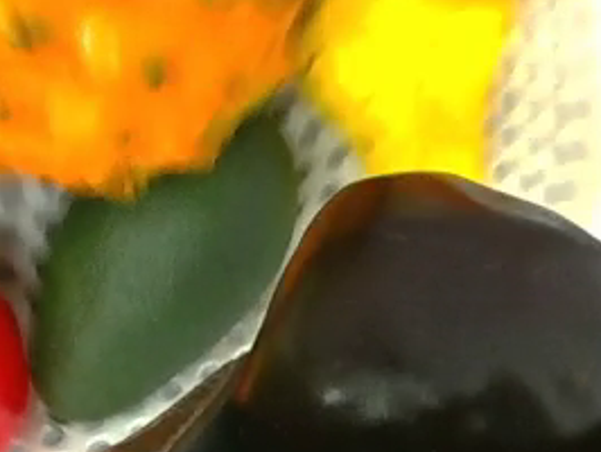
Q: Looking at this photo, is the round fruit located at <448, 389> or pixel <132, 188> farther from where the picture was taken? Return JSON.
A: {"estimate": "pixel <132, 188>"}
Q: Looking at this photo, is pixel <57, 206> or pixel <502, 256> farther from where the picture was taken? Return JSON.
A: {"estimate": "pixel <57, 206>"}
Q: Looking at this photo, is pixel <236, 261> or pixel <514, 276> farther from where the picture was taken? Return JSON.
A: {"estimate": "pixel <236, 261>"}
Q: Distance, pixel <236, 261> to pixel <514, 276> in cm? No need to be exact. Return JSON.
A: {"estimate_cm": 13}
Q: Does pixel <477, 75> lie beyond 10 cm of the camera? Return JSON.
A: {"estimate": true}
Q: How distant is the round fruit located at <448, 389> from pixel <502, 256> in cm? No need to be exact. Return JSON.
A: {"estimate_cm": 2}
